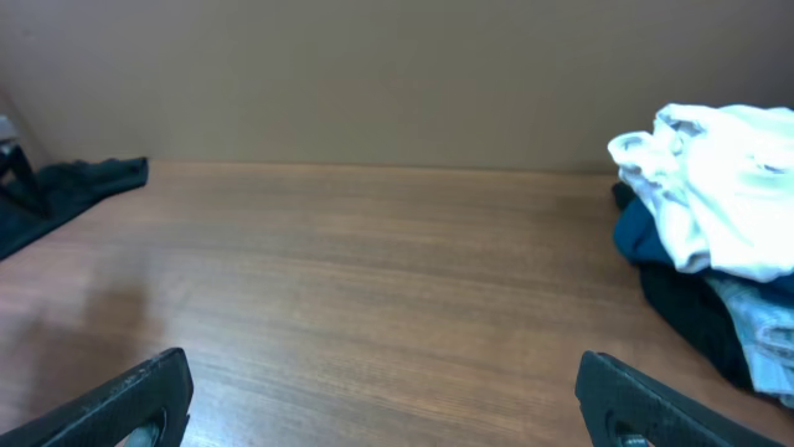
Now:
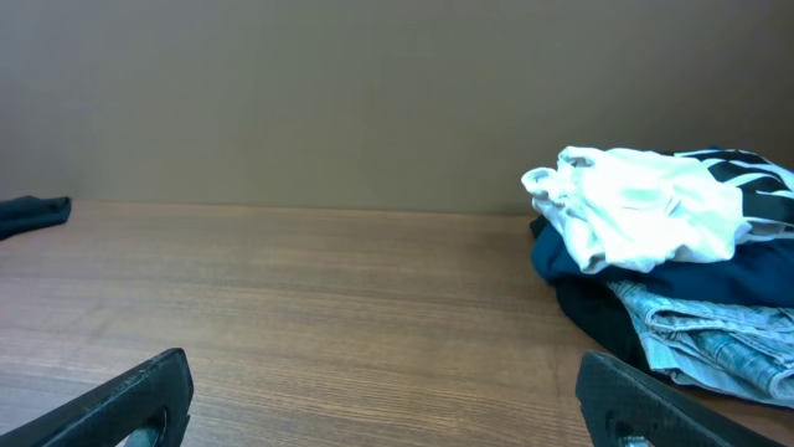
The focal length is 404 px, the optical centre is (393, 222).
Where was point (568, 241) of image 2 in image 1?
[662, 227]
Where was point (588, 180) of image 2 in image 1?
[695, 156]
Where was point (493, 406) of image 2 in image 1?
[563, 411]
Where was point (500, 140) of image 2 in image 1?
[582, 91]
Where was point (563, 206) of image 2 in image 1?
[660, 187]
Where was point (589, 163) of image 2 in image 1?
[698, 129]
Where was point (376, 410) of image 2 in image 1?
[441, 406]
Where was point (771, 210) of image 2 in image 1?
out of view
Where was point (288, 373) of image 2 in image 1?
[354, 359]
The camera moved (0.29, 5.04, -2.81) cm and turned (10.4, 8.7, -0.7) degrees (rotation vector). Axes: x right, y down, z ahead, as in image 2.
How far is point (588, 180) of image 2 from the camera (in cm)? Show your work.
Match in image 1: (695, 156)
Lens distortion: small
Without the rotation = (695, 156) rotated by (-10.4, -8.7, 0.7) degrees = (606, 236)
Parallax in y = 236 - 180 = 56 px
Pixels from centre = 236 - 222 = 14 px
Depth = (focal length * move down - pixels from centre * move ahead) / parallax = (404 * 5.04 - 14 * (-2.81)) / 56 = (2036.16 - (-39.34)) / 56 = 2075.5 / 56 = 37.1 cm
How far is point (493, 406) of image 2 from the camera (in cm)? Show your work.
Match in image 1: (563, 411)
Lens distortion: small
Without the rotation = (563, 411) rotated by (-10.4, -8.7, 0.7) degrees = (506, 498)
Parallax in y = 498 - 406 = 92 px
Pixels from centre = 498 - 222 = 276 px
Depth = (focal length * move down - pixels from centre * move ahead) / parallax = (404 * 5.04 - 276 * (-2.81)) / 92 = (2036.16 - (-775.56)) / 92 = 2811.72 / 92 = 30.6 cm
